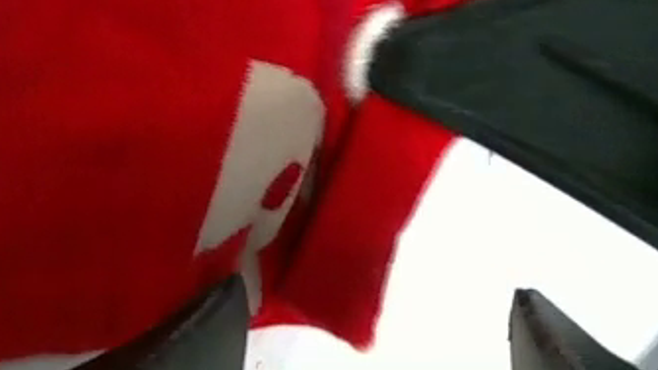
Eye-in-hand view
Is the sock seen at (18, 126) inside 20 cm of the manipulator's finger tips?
Yep.

